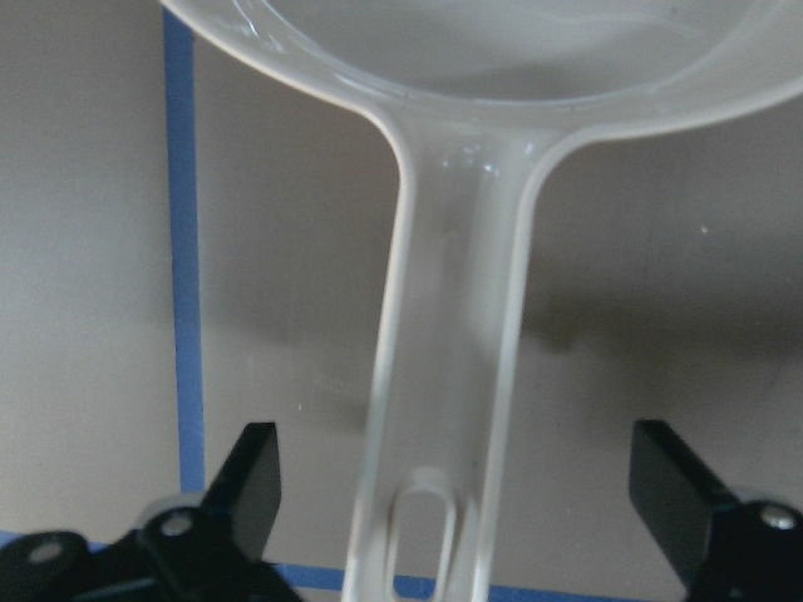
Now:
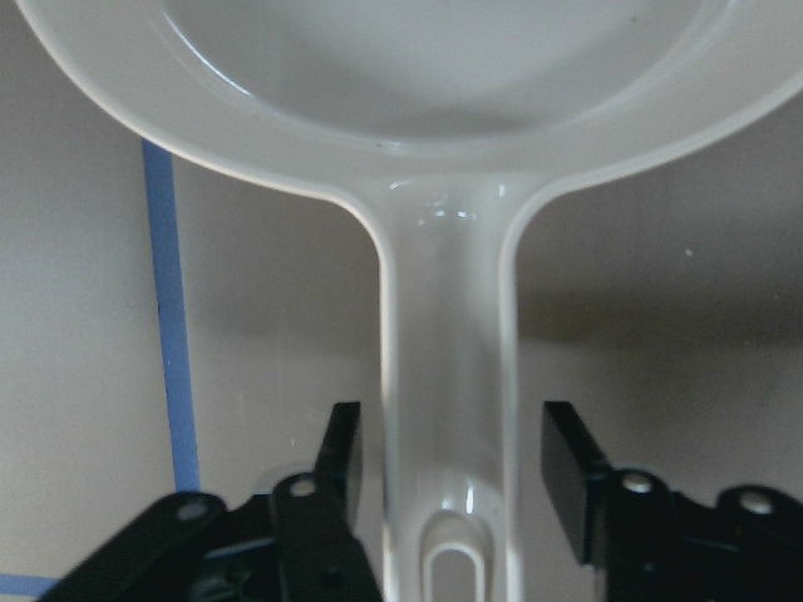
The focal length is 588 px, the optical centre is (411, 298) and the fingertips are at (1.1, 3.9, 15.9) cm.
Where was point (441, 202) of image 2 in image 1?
[469, 149]
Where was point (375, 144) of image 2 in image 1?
[411, 91]
